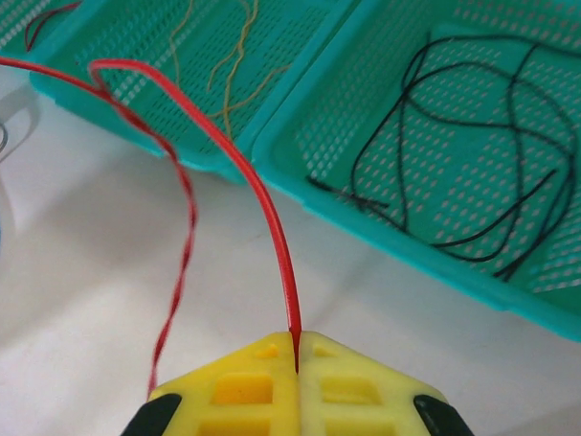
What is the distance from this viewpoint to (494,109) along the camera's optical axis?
15.06 inches

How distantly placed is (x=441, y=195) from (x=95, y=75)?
37.9cm

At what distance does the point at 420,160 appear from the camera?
14.69 inches

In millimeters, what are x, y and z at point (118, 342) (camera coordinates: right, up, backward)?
(-161, -116, -350)

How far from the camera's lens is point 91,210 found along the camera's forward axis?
0.418 metres

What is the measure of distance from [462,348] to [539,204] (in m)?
0.148

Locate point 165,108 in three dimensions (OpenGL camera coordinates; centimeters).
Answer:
(-15.3, 13.3, -45.7)

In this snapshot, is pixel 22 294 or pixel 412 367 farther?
pixel 22 294

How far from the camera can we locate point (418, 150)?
14.88 inches

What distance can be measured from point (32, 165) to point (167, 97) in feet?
0.616

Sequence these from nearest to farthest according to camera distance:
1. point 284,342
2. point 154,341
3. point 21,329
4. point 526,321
point 284,342
point 526,321
point 154,341
point 21,329

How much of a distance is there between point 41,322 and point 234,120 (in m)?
0.290

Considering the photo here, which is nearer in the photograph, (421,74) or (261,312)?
(261,312)

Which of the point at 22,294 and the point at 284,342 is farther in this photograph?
the point at 22,294

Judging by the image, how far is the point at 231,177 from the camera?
375mm

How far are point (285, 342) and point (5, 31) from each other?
68.9 centimetres

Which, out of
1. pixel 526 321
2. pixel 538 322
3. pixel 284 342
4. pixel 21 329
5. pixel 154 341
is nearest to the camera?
pixel 284 342

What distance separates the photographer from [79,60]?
1.309ft

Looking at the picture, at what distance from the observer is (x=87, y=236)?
40.5 centimetres

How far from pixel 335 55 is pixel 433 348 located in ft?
0.835

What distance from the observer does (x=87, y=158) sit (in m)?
0.452

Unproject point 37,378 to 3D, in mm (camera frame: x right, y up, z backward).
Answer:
(-236, -150, -349)

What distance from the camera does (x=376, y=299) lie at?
0.328 metres
